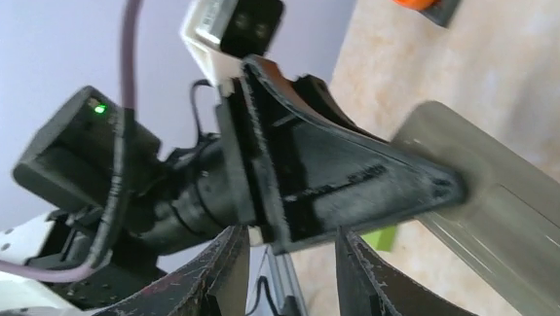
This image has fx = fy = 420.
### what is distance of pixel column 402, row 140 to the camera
About 19.9 cm

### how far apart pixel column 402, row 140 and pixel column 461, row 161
About 3.2 cm

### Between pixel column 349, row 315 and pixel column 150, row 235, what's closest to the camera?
Pixel column 349, row 315

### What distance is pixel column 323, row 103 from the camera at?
About 24.5 cm

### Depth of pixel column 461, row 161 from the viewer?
About 17.5 cm

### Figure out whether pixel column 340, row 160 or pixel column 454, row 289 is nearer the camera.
Pixel column 340, row 160

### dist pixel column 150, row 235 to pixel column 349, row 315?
About 19.5 cm

